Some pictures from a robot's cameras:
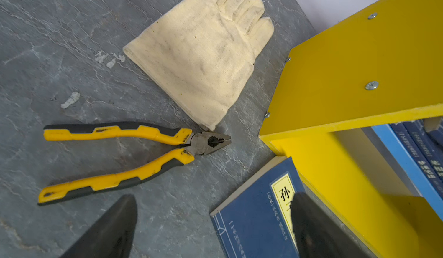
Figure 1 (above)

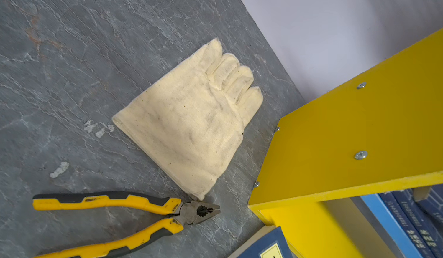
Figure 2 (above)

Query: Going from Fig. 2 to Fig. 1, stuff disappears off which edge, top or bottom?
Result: top
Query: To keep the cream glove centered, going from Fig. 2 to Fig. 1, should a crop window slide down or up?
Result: up
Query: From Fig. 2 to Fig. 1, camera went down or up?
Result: down
